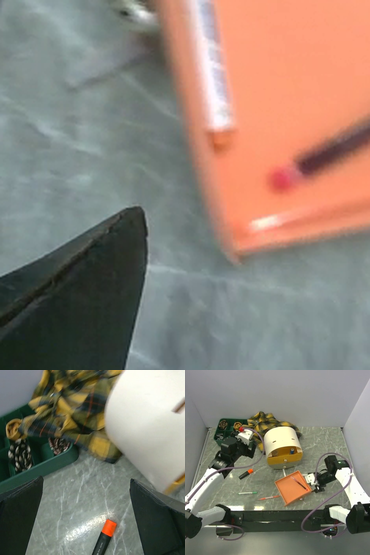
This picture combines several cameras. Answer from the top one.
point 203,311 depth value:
27 cm.
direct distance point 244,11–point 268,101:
4 cm.
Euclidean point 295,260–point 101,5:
13 cm.
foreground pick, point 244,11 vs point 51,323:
Point 51,323.
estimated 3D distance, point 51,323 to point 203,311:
18 cm.
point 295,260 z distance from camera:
27 cm.
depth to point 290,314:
27 cm.
